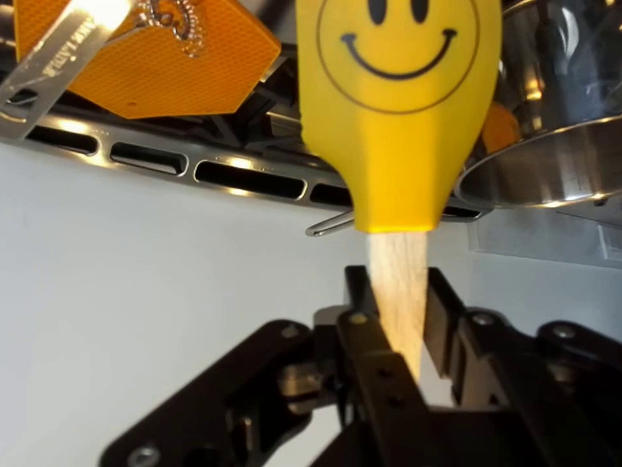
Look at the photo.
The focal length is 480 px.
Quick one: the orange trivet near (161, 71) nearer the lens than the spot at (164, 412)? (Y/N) N
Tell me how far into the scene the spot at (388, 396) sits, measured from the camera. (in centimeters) It's about 8.8 cm away.
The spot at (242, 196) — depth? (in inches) The camera is 22.6 in from the spot at (242, 196).
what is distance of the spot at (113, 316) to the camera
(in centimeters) Around 47.7 cm.
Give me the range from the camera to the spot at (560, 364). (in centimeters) Roughly 11.3 cm from the viewpoint.
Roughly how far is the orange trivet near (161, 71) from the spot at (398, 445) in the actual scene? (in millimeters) Looks like 343 mm.
